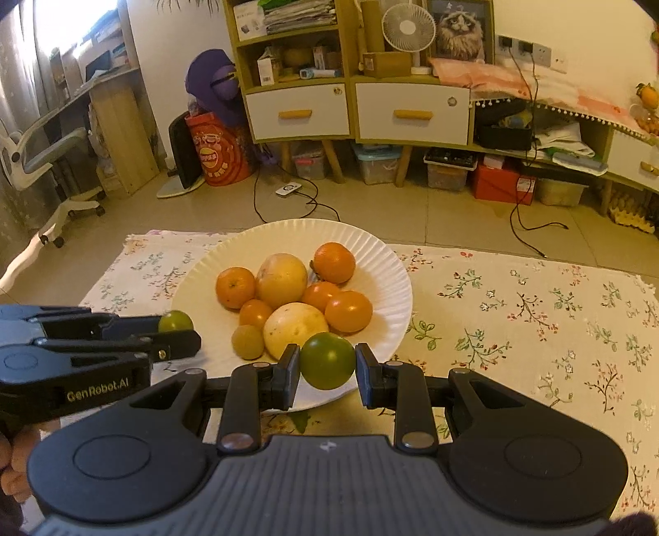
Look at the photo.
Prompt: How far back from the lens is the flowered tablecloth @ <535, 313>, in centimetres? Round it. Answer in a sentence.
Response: The flowered tablecloth @ <535, 313> is at a depth of 24 cm.

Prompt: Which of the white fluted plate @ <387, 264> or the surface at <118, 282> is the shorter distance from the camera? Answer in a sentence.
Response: Of the two, the white fluted plate @ <387, 264> and the surface at <118, 282>, the one nearest the camera is the white fluted plate @ <387, 264>.

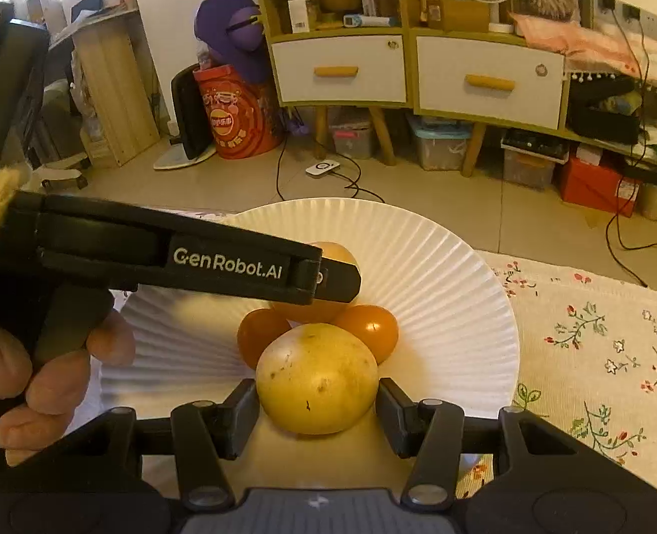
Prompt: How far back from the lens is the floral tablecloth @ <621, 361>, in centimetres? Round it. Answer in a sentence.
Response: The floral tablecloth @ <621, 361> is at a depth of 17 cm.

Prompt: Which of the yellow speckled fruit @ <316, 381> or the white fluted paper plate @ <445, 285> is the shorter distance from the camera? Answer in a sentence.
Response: Of the two, the yellow speckled fruit @ <316, 381> and the white fluted paper plate @ <445, 285>, the one nearest the camera is the yellow speckled fruit.

